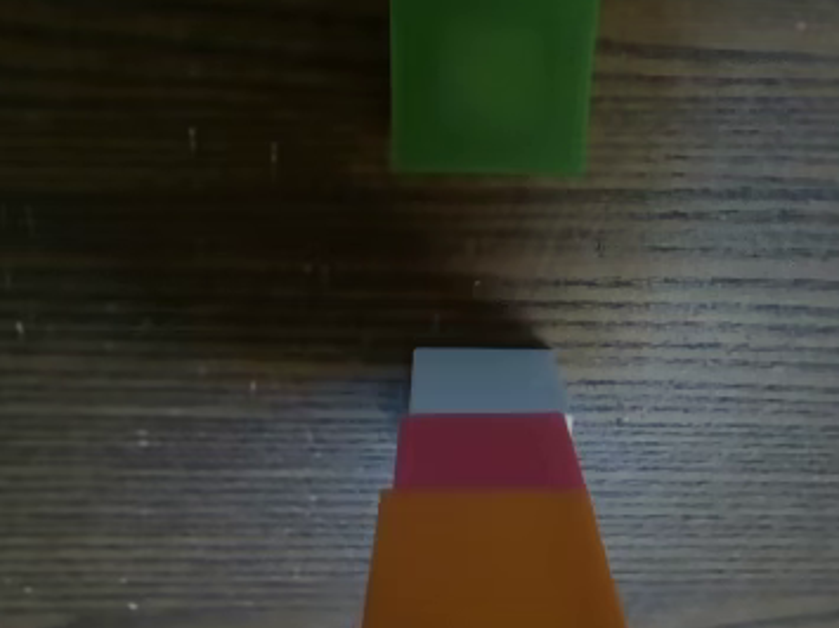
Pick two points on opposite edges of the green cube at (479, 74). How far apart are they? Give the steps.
True size ≈ 2.5 cm
Opposite edges: (393, 74), (589, 74)
Size in pixels = 589 - 393 = 196 px
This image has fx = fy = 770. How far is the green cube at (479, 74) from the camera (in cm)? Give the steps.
Distance from the camera = focal length × true size / size in pixels = 770 × 2.5 / 196 = 9.8 cm
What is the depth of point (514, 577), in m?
0.09
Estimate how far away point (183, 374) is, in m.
0.14
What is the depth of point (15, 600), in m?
0.16
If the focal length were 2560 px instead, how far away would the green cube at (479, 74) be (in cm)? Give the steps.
Distance from the camera = focal length × true size / size in pixels = 2560 × 2.5 / 196 = 32.7 cm
